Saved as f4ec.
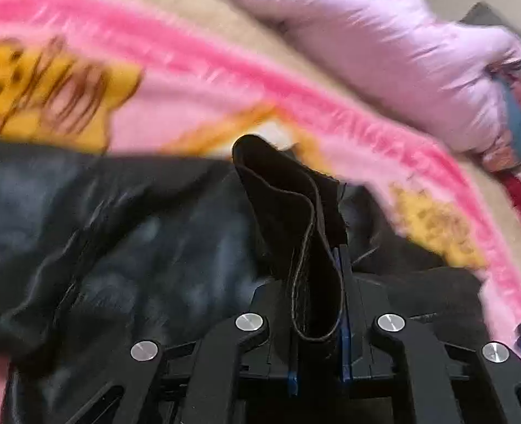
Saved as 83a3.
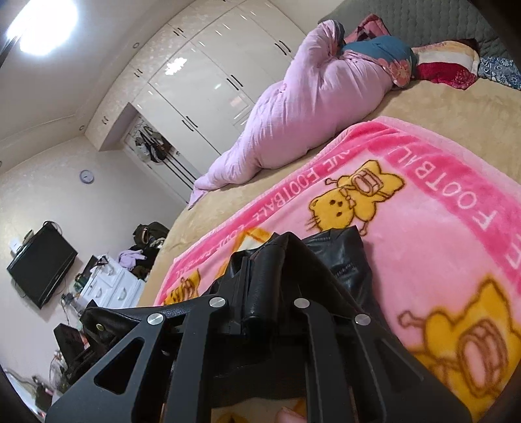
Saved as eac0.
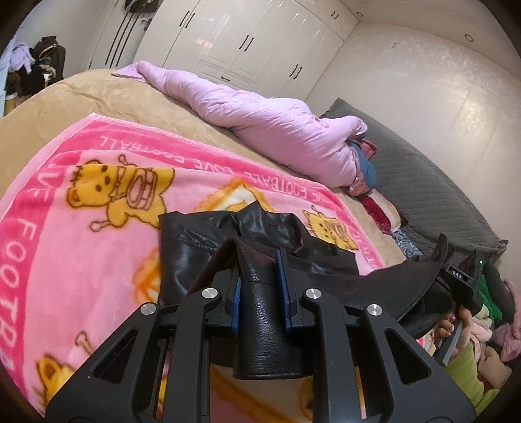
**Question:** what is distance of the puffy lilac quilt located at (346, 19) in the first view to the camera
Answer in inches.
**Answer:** 25.2in.

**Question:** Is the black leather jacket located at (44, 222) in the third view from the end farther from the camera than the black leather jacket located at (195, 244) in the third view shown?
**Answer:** No.

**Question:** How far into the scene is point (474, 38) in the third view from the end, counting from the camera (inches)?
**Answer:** 25.2in.

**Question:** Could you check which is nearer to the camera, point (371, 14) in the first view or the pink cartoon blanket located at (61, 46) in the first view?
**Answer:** The pink cartoon blanket located at (61, 46) in the first view.

